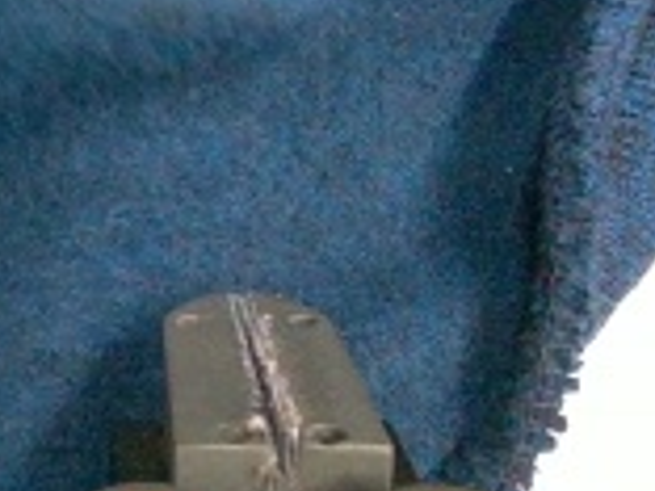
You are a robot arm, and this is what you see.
In the actual world, the spot at x=161, y=312 is how far from the spot at x=275, y=123, in cm?
3.2 cm.
From the spot at x=90, y=383, how far is the spot at x=224, y=417, in cm?
3.5 cm.
Please compare the spot at x=283, y=396 and the spot at x=153, y=304 and say which is nearer to the camera.
The spot at x=283, y=396.
Determine whether the spot at x=224, y=417 or the spot at x=161, y=312 is closer to the camera.
The spot at x=224, y=417.
How far is the spot at x=153, y=304 to the spot at x=283, y=396, in cm?
3.6 cm.
